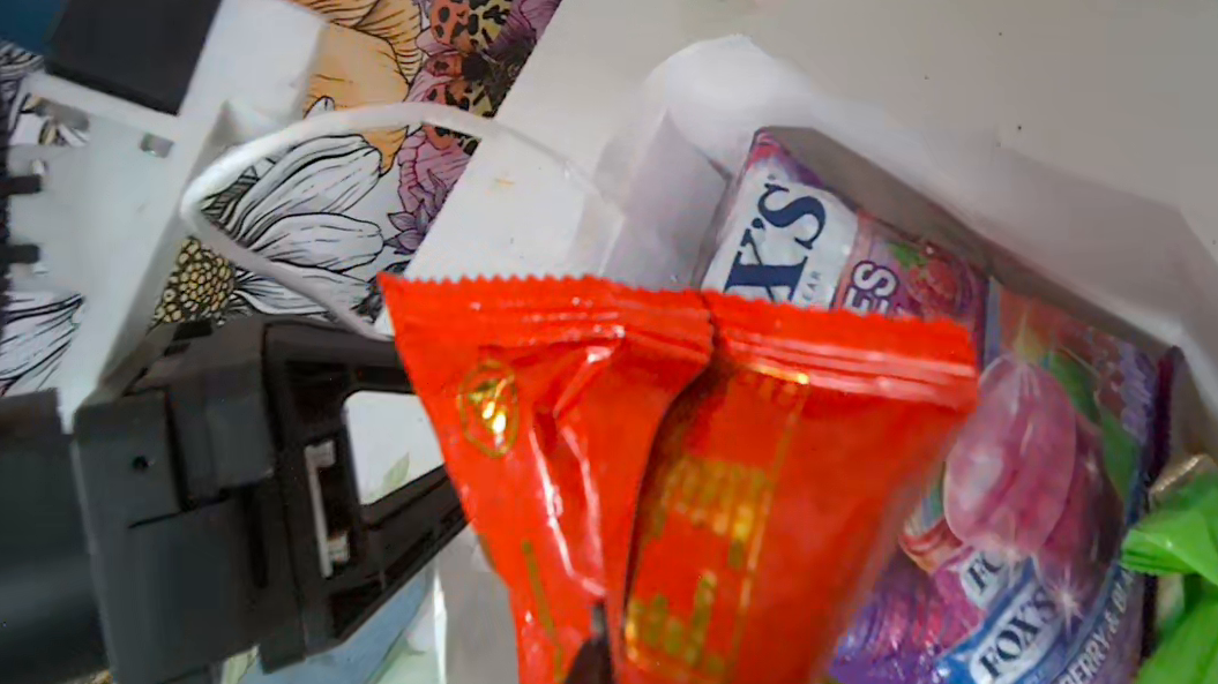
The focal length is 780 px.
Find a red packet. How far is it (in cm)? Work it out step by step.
Location: (756, 618)
Endpoints: (636, 530), (857, 605)
Size in pixels = √((857 - 636)² + (605 - 530)²) = 233 px
True size ≈ 2.3 cm
Distance = focal length · true size / size in pixels = 780 · 2.3 / 233 = 7.7 cm
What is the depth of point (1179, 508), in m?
0.176
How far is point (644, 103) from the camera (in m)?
0.216
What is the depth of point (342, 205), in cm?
62.4
